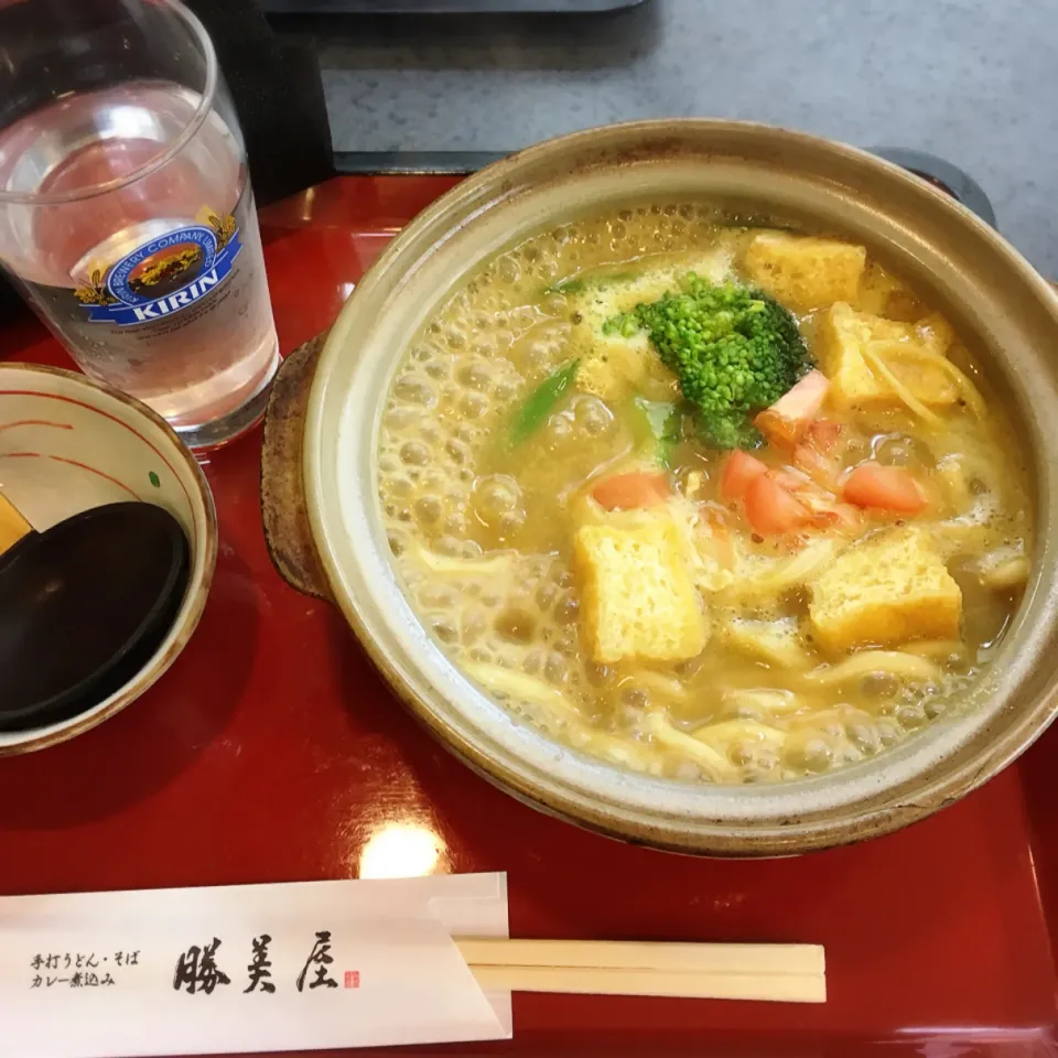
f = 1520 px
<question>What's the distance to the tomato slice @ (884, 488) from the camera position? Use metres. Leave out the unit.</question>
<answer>0.383</answer>
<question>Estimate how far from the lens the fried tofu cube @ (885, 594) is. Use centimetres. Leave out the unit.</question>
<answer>36.3</answer>
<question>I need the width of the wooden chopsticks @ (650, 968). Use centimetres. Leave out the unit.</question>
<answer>1.2</answer>
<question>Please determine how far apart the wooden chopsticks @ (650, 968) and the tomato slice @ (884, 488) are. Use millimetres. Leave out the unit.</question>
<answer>131</answer>
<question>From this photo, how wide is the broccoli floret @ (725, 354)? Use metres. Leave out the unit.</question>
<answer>0.039</answer>
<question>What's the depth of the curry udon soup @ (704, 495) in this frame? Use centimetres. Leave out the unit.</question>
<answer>38.9</answer>
